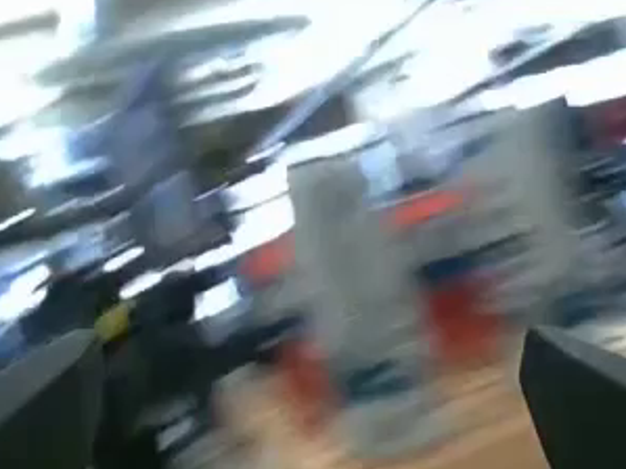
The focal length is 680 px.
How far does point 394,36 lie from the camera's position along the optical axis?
171.94 inches

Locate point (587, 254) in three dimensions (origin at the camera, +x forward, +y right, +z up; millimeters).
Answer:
(379, 147, -11)

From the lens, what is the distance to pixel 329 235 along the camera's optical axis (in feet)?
1.10

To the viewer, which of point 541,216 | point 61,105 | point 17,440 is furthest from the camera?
point 61,105

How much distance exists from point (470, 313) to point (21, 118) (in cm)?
414.8

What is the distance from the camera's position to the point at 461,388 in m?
0.43

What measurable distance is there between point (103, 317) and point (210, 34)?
12.432ft

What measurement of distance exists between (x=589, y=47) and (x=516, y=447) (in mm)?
4218

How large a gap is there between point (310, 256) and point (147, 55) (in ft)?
13.30

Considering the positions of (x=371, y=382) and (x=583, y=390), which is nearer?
(x=583, y=390)

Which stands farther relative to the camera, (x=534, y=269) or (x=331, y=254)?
(x=534, y=269)

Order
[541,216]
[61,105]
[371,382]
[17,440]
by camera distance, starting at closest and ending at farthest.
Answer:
[17,440] < [371,382] < [541,216] < [61,105]

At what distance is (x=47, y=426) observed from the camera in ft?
0.27

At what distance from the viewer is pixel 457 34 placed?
438.2 cm

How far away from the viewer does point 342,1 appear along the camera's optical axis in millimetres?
4210

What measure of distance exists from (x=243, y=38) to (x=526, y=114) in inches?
158.86

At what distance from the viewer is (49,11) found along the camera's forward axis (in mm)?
3660

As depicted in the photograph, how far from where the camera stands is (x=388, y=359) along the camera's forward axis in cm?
33.6

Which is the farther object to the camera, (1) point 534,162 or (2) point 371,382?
(1) point 534,162

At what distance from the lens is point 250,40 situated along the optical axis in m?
4.21

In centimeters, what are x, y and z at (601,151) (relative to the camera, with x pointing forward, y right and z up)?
(398.2, 162.9, 46.9)

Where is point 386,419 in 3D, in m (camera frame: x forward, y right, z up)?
(0.334, 0.035, -0.090)

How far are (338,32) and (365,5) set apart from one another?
234mm
